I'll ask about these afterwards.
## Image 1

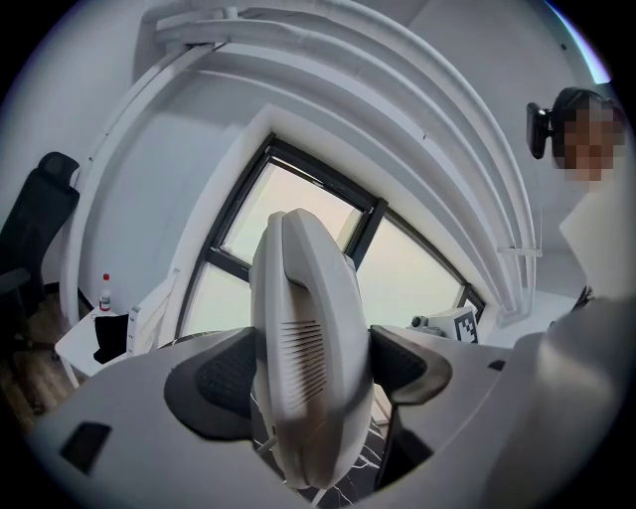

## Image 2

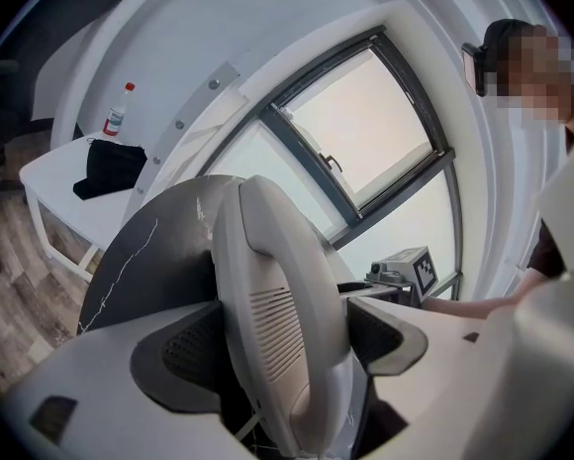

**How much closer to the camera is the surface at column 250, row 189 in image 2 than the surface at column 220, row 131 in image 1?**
45 cm.

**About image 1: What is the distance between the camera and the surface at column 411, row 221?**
110 cm.

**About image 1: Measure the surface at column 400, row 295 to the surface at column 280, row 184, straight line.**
138 cm.

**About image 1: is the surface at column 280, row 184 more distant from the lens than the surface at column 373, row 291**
No.

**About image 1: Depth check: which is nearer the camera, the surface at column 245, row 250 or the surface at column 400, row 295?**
The surface at column 245, row 250.

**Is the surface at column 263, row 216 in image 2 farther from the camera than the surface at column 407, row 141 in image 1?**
No.

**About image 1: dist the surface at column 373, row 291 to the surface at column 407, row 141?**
111 cm.

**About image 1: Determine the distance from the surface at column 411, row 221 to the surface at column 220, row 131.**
144 cm.

